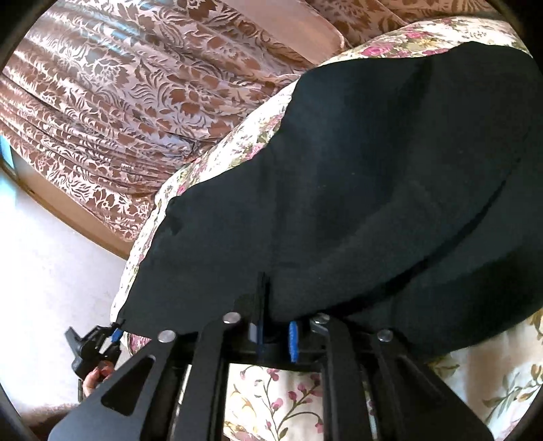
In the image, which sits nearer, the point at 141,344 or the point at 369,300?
the point at 369,300

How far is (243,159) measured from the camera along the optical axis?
1.065 ft

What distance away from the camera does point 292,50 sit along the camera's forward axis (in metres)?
0.35

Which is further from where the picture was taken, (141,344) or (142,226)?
(142,226)

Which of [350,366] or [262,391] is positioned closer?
[350,366]

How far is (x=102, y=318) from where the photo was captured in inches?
44.86

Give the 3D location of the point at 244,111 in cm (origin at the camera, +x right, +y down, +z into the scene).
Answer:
(-7.4, -32.3, 51.0)

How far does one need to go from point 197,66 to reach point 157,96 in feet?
0.45

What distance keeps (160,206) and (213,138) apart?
1.178ft

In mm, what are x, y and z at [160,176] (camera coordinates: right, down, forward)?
(-423, -197, 701)

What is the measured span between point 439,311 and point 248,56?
0.52 m

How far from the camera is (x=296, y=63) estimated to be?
395 mm

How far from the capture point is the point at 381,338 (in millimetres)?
64

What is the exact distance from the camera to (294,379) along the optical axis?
9.3 centimetres

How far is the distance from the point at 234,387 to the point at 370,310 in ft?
0.36

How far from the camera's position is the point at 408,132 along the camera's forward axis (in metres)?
0.10

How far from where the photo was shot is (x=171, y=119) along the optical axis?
1.596ft

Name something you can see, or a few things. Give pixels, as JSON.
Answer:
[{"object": "black pants", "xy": [339, 190]}]
